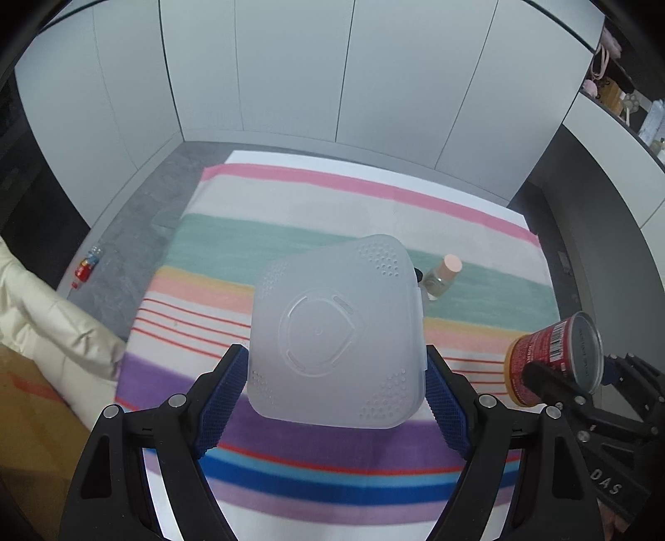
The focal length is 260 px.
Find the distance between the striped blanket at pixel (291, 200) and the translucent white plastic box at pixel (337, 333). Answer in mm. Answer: 255 mm.
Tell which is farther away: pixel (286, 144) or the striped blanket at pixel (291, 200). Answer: Pixel (286, 144).
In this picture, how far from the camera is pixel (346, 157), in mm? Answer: 1095 mm.
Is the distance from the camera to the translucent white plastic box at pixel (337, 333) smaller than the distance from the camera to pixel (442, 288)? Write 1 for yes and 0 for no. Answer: 1
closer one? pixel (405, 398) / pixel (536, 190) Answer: Pixel (405, 398).
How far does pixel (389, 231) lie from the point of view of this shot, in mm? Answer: 307 mm.
